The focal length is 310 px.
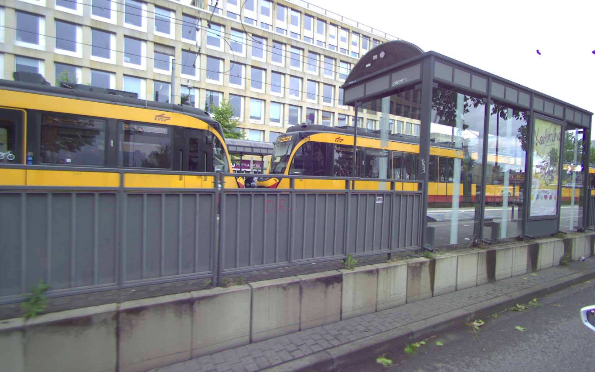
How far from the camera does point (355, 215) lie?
3.49 metres

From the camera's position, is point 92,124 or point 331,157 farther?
point 331,157

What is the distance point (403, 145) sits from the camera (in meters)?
15.2

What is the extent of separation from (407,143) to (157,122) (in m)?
11.5

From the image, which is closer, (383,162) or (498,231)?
(383,162)

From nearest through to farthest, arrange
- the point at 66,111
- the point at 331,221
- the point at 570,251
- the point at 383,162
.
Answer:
1. the point at 331,221
2. the point at 383,162
3. the point at 570,251
4. the point at 66,111

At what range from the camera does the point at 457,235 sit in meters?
5.47

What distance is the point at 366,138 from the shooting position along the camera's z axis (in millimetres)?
13958

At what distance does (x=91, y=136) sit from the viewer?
419 inches

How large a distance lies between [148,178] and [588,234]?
37.4ft

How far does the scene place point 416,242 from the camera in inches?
159

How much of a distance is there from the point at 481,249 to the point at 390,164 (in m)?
10.5

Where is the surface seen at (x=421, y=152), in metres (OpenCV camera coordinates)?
(1.59, -0.44, 3.97)

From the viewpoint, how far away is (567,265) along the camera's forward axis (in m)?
5.65

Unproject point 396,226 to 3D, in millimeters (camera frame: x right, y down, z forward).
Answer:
(1191, 450, 3766)

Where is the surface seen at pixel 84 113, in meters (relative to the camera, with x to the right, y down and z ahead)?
(-5.97, -1.99, 8.45)

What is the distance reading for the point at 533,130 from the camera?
5589 mm

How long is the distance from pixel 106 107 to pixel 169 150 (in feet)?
6.60

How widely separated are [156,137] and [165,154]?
690 millimetres

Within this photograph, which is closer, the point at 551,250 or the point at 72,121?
the point at 551,250

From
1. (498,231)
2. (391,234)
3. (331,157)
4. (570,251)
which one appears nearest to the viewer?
(391,234)

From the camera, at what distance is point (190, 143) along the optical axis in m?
12.1

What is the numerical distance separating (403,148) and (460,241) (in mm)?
10941
